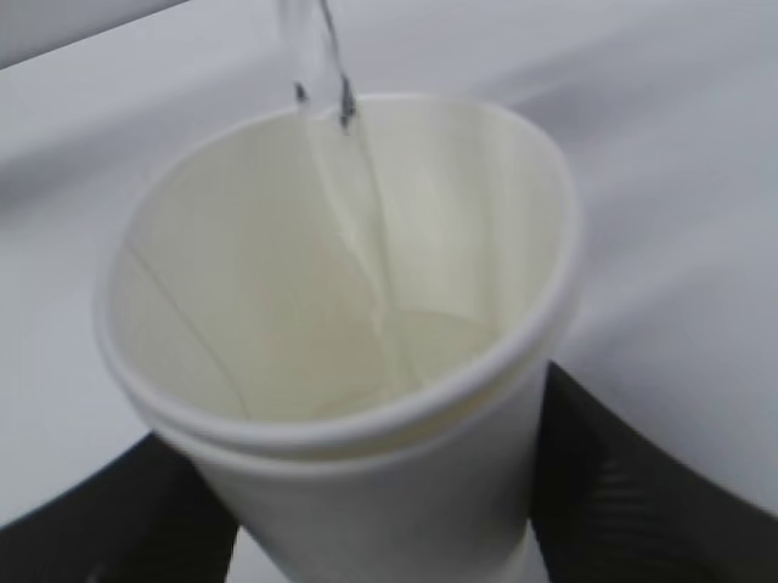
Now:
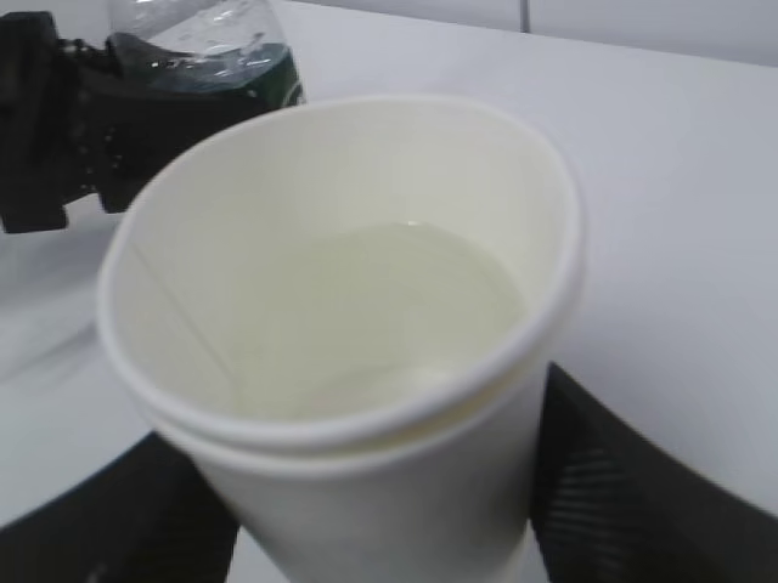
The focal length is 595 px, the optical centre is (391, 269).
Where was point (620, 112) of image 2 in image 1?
out of view
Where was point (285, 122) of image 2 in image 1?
moved
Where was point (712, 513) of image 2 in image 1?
on the gripper
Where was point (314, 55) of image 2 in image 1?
out of view
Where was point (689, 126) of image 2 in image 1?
out of view
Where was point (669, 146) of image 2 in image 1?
out of view
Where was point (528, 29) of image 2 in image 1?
out of view
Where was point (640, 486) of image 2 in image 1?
on the gripper
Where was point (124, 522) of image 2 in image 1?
on the gripper
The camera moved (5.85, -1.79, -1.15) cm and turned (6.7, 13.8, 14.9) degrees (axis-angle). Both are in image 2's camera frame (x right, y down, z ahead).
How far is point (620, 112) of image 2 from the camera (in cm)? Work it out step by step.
In image 1: out of view, so can't triangulate
Estimated depth ≈ 30.9 cm
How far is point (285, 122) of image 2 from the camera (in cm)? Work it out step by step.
In image 1: it moved, so can't triangulate
Estimated depth ≈ 11.3 cm
